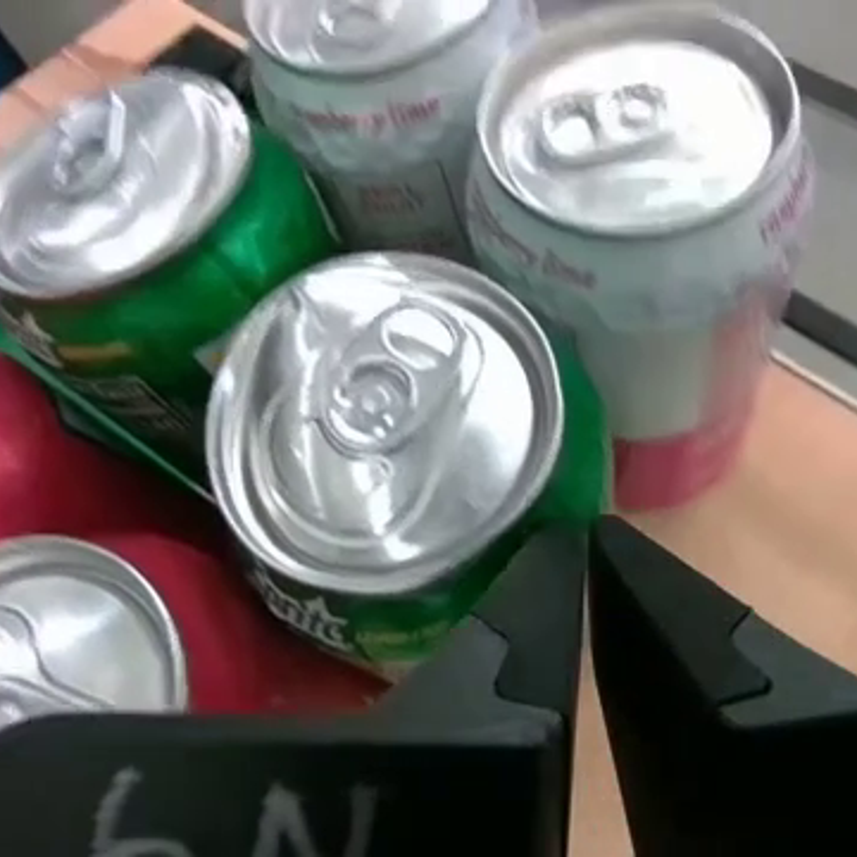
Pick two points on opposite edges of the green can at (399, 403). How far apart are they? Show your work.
True span ≈ 5.6 cm
Opposite edges: (265, 593), (487, 281)
Span in pixels = √((487 − 265)² + (593 − 281)²) = 383 px
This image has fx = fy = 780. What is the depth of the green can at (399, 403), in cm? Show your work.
Depth = focal length × true span ÷ span in pixels = 780 × 5.6 ÷ 383 = 11.4 cm
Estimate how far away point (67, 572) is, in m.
0.108
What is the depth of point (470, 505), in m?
0.104
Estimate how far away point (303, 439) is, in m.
0.111
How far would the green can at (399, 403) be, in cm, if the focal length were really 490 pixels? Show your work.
Depth = focal length × true span ÷ span in pixels = 490 × 5.6 ÷ 383 = 7.2 cm
